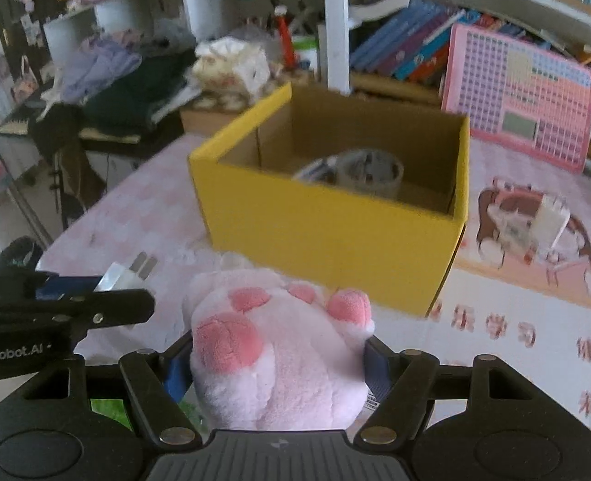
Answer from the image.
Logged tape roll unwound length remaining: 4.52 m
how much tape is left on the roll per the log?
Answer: The log says 4.52 m of tape remains on the roll.
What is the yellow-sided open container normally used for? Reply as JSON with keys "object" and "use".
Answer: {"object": "box", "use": "holding and storing items"}
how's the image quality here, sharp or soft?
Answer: A bit soft and hazy
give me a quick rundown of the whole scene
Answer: A black gripper is around a pink and white plush toy, in front of an open yellow-sided box with a roll of tape inside. The table has a pale checked covering and a white sheet with red characters on it. Books, a pink printed chart and assorted clutter are in the background.
Need depth of the pink plush paw toy at (275, 353) from the camera. Reply in plain English.
Answer: In camera coordinates, the pink plush paw toy at (275, 353) has a depth of 10.1 centimeters.
